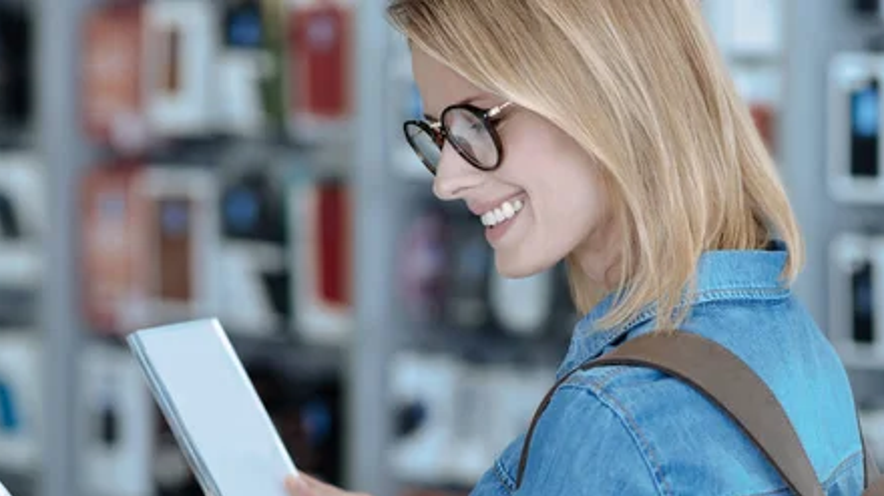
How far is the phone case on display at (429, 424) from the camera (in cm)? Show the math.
Opposite edges: (428, 352), (413, 481)
Physical size ≈ 28.8 cm
Apparent size = √((428 - 413)² + (481 - 352)²) = 130 px
Focal length ≈ 1660 px
Distance = focal length · physical size / apparent size = 1660 · 28.8 / 130 = 367.8 cm
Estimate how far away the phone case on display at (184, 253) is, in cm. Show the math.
Opposite edges: (179, 166), (179, 319)
Physical size ≈ 36.7 cm
Apparent size = 319 - 166 = 153 px
Distance = focal length · physical size / apparent size = 1660 · 36.7 / 153 = 398.2 cm
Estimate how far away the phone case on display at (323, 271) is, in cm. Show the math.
Opposite edges: (320, 179), (325, 343)
Physical size ≈ 37.1 cm
Apparent size = √((325 - 320)² + (343 - 179)²) = 164 px
Distance = focal length · physical size / apparent size = 1660 · 37.1 / 164 = 375.5 cm
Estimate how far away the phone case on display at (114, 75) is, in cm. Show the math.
Opposite edges: (118, 0), (124, 151)
Physical size ≈ 36.8 cm
Apparent size = √((124 - 118)² + (151 - 0)²) = 151 px
Distance = focal length · physical size / apparent size = 1660 · 36.8 / 151 = 404.6 cm
